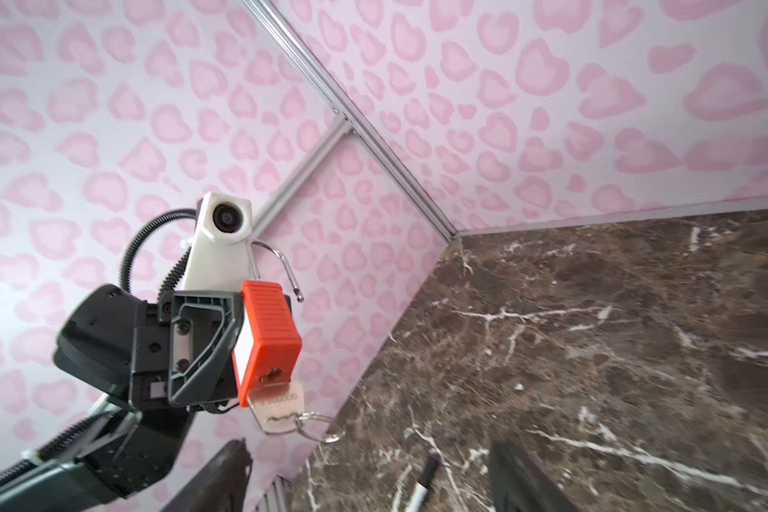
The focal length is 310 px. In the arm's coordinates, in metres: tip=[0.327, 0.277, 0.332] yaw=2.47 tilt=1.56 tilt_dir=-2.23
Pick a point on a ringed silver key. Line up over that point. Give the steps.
Ringed silver key: at (279, 408)
Where the gripper would land: below the image
Gap right in the image ≈ -0.048 m
Gap up in the image ≈ 0.042 m
Image right, in the arm's axes = (cos(yaw), sin(yaw)) = (cos(2.47), sin(2.47)) = (-0.783, 0.622)
Image up, in the arm's axes = (-sin(yaw), cos(yaw)) = (-0.622, -0.783)
Move = gap right * image right + gap up * image up = -0.048 * (-0.783, 0.622) + 0.042 * (-0.622, -0.783) = (0.011, -0.063) m
Goal = tip + move = (0.327, 0.277) + (0.011, -0.063) = (0.338, 0.214) m
Length of the move = sqrt(0.011^2 + (-0.063)^2) = 0.064 m
Lined up already (within 0.02 m)? 0.064 >= 0.02, so no
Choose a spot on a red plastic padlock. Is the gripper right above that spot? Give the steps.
Red plastic padlock: at (267, 336)
Where the gripper would land: below the image
Gap right in the image ≈ -0.025 m
Gap up in the image ≈ 0.049 m
Image right, in the arm's axes = (cos(yaw), sin(yaw)) = (cos(2.47), sin(2.47)) = (-0.783, 0.622)
Image up, in the arm's axes = (-sin(yaw), cos(yaw)) = (-0.622, -0.783)
Move = gap right * image right + gap up * image up = -0.025 * (-0.783, 0.622) + 0.049 * (-0.622, -0.783) = (-0.011, -0.054) m
Goal = tip + move = (0.327, 0.277) + (-0.011, -0.054) = (0.316, 0.223) m
Length of the move = sqrt((-0.011)^2 + (-0.054)^2) = 0.055 m
Lined up (within 0.02 m)? 0.055 >= 0.02, so no
